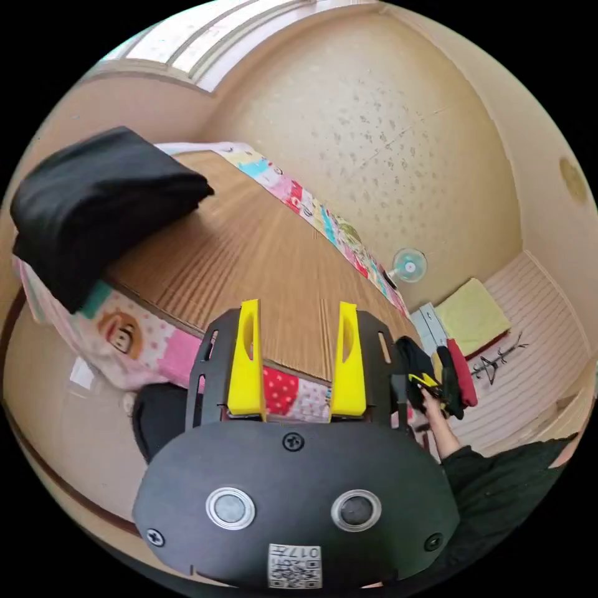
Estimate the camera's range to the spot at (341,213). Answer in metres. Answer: roughly 1.550 metres
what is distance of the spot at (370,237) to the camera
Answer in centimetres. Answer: roughly 168.4 centimetres
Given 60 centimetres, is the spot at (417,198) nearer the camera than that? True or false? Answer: false
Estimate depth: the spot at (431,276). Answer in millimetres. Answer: roughly 1937 millimetres
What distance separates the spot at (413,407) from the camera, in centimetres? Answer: roughly 70.0 centimetres
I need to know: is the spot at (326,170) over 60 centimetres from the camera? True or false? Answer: true
